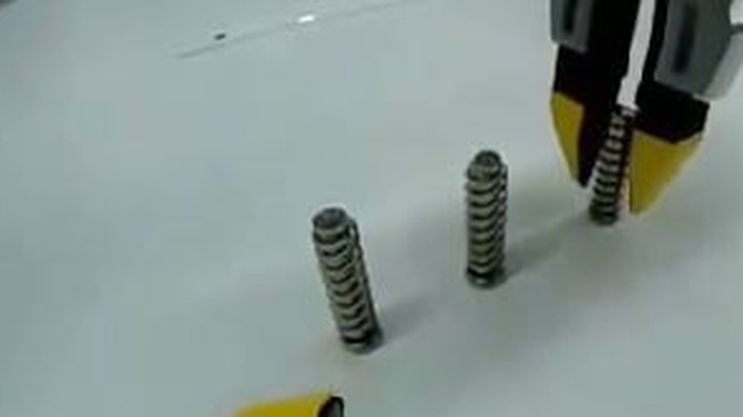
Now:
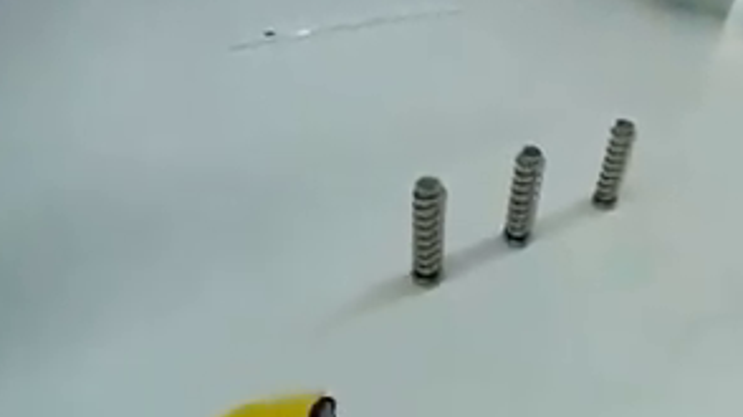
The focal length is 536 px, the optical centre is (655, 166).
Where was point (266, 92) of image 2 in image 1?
[207, 105]
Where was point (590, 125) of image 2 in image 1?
hidden
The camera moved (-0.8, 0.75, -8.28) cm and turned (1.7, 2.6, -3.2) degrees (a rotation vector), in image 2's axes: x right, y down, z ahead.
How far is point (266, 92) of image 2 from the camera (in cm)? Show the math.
Match in image 1: (207, 105)
Lens distortion: too large to triangulate
Depth ≈ 33.9 cm
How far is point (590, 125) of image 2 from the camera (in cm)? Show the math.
Match in image 1: hidden, so can't triangulate
Depth ≈ 43.6 cm
